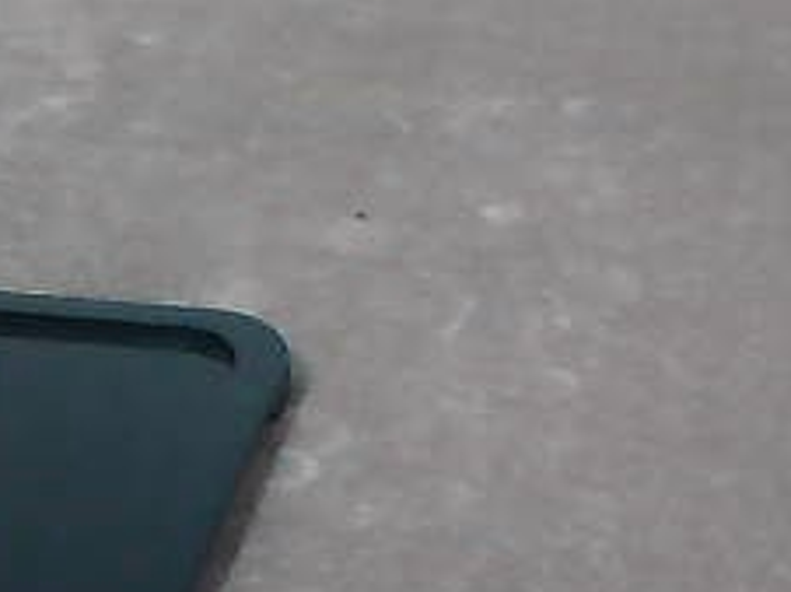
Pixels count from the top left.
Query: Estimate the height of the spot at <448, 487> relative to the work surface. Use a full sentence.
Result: Measured up from the work surface, the spot at <448, 487> is at 0.0 inches.
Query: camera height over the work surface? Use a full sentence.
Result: The lens's height over the work surface is 8.1 inches.
